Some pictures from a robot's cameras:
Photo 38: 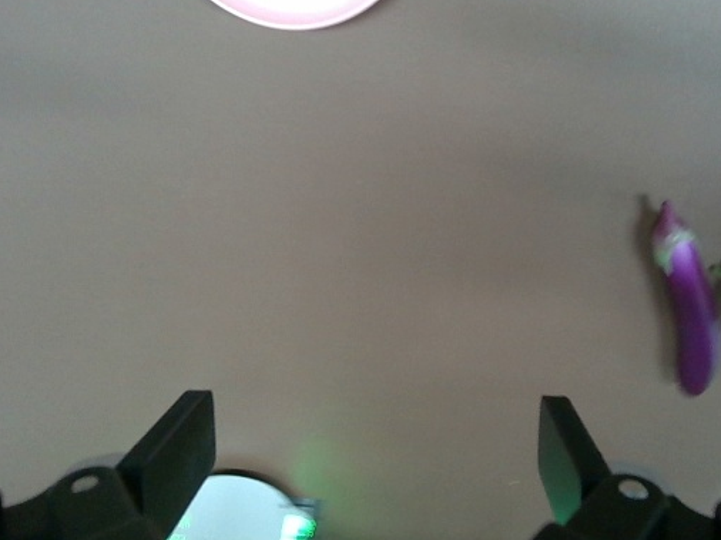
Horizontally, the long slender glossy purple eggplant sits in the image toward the right.
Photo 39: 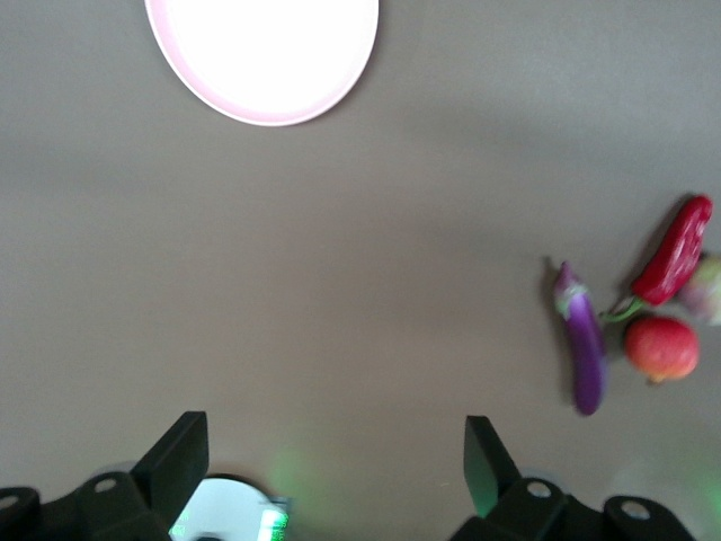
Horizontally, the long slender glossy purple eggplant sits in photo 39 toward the right.
